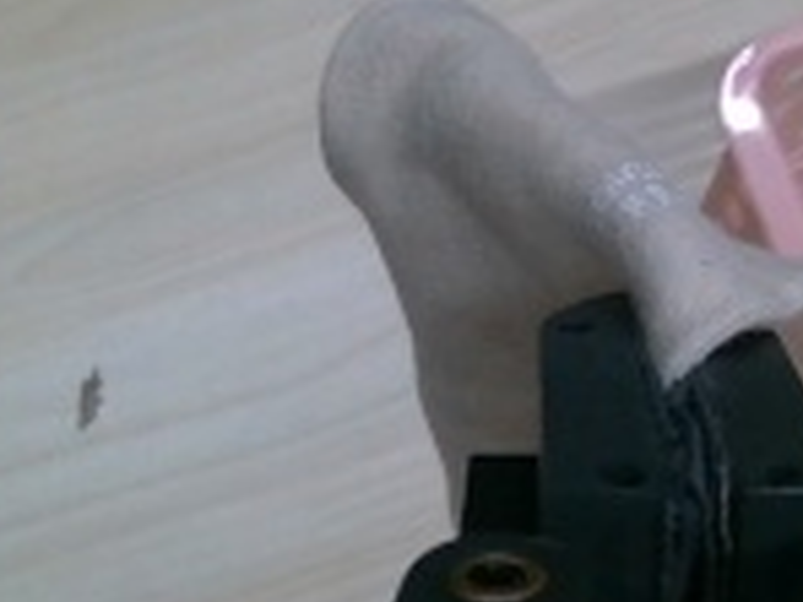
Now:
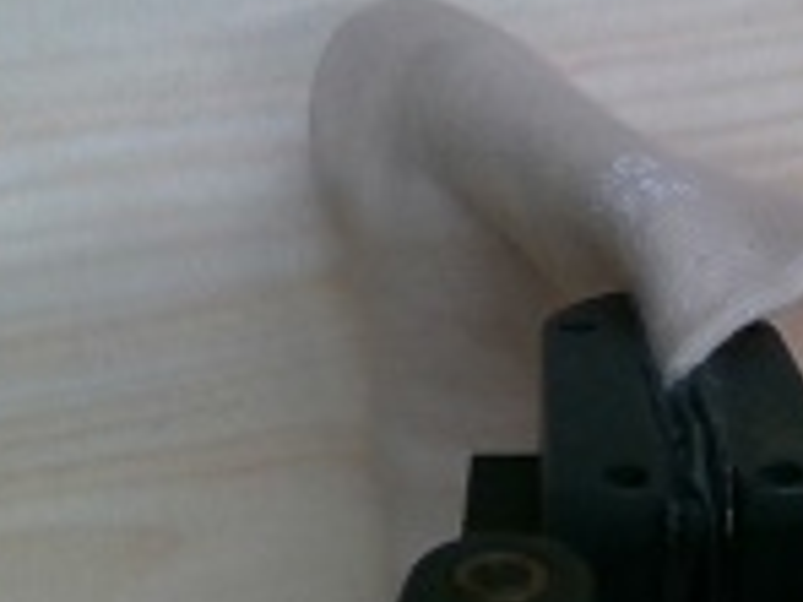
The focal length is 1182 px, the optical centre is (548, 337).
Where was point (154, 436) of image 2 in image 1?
out of view
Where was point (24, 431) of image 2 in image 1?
out of view
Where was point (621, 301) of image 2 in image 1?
on the gripper
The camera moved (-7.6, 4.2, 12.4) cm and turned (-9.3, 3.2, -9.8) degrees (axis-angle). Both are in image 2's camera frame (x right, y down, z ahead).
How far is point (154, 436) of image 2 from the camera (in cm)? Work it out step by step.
In image 1: out of view, so can't triangulate
Depth by eye ≈ 16.5 cm
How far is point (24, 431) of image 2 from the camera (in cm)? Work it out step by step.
In image 1: out of view, so can't triangulate
Depth by eye ≈ 16.2 cm
